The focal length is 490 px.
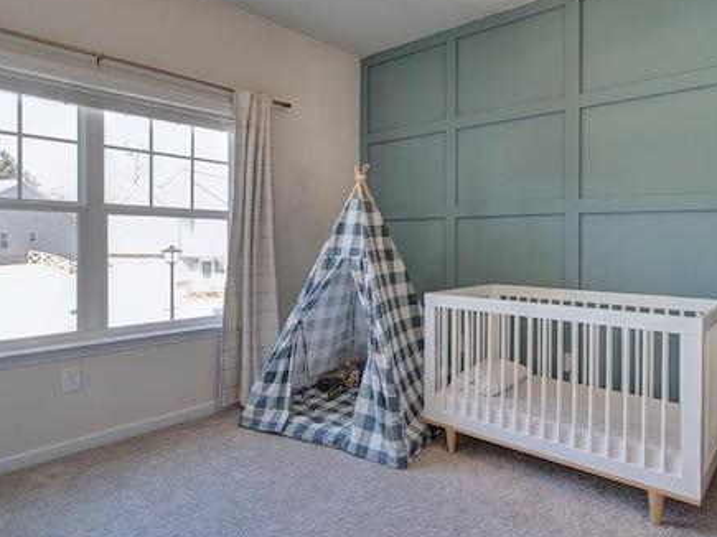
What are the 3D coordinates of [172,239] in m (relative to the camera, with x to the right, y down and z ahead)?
(-1.08, -0.18, 3.01)

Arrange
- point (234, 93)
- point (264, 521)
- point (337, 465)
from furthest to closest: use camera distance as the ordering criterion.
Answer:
1. point (234, 93)
2. point (337, 465)
3. point (264, 521)

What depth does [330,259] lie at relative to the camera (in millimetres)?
2731

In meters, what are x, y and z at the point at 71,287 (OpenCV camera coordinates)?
(-1.43, 0.09, 2.65)

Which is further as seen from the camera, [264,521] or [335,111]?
[335,111]

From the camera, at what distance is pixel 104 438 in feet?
8.80

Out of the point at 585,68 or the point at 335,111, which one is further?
the point at 335,111

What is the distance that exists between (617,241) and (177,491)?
241 centimetres

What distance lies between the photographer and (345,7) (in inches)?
116

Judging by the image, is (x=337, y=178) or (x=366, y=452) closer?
(x=366, y=452)

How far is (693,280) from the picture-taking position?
88.7 inches

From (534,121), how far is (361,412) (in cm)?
191

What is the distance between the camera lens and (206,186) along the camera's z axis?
312cm

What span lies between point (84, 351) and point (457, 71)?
2686 millimetres

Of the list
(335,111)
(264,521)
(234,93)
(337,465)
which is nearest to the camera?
(264,521)

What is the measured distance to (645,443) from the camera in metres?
1.78

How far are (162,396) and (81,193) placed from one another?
3.84 ft

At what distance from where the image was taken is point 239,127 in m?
3.01

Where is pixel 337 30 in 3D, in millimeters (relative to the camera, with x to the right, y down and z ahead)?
(-134, -1617, 3284)

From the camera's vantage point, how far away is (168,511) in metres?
2.04

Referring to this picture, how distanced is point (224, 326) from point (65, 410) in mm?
856

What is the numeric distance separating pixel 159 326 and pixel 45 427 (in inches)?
27.0

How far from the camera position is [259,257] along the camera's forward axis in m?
3.12
